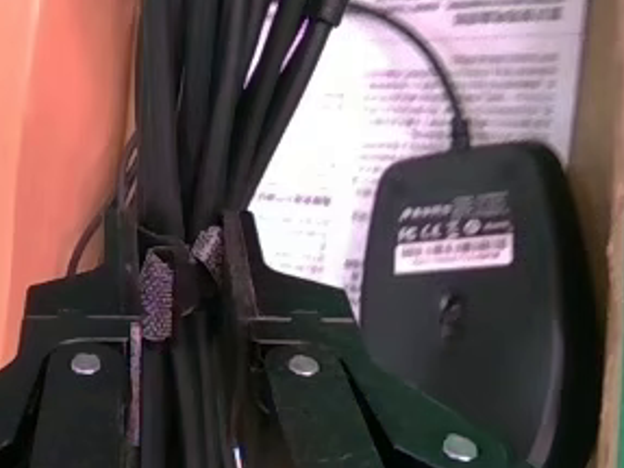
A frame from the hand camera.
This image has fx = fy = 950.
In this image, which is closer: the mouse at (490, 284) or the surface at (238, 231)?
=> The surface at (238, 231) is closer to the camera.
Report the depth value at the surface at (559, 421).
=> It's 8.8in away.
From where this photo was taken, how far away is the surface at (88, 440)?
=> It's about 4.0in away.
What depth does the camera see the surface at (444, 81) at?
=> The camera is 11.3in from the surface at (444, 81).
what depth is the surface at (14, 220) at
=> I'd estimate 11.4in.
